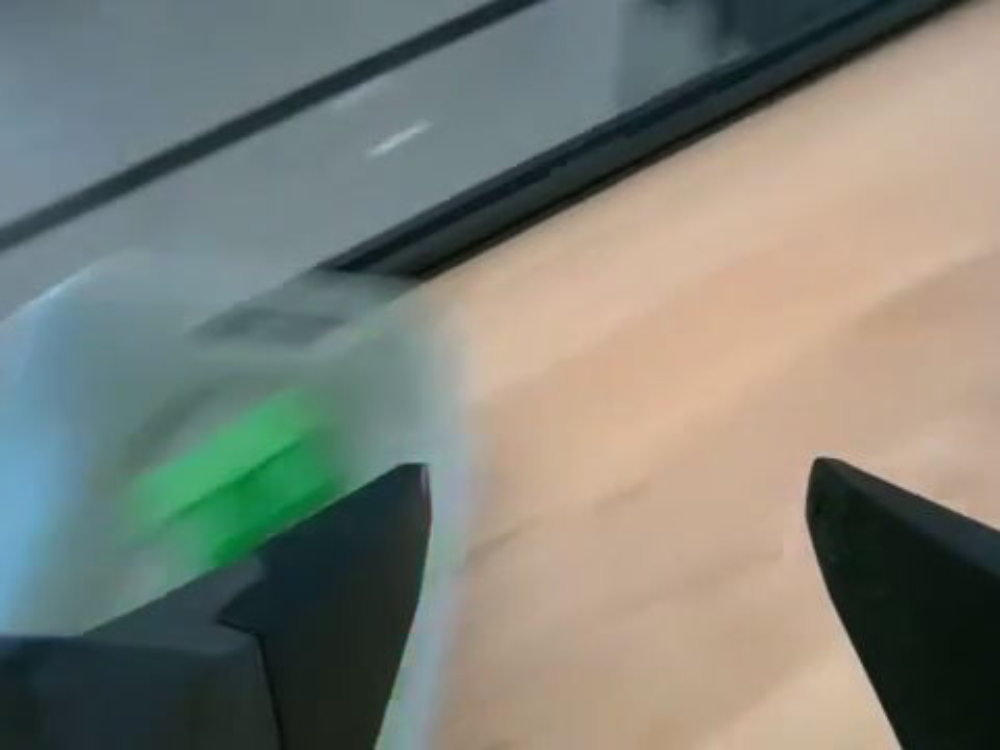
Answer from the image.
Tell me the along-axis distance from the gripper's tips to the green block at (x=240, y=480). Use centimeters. roughly 10.3 centimeters
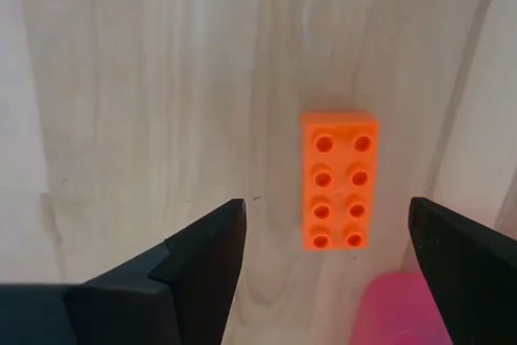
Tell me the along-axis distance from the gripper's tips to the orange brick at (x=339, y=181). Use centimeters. roughly 3.9 centimeters
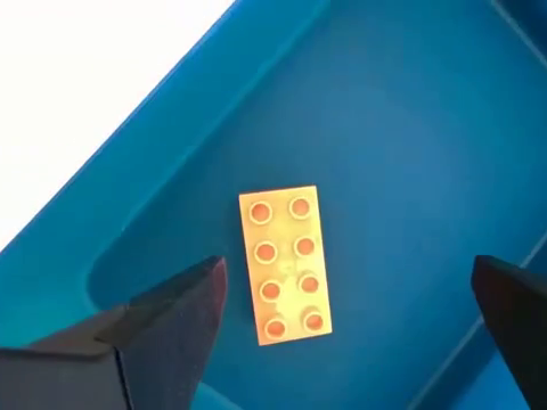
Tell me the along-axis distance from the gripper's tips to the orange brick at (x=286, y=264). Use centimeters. roughly 3.5 centimeters
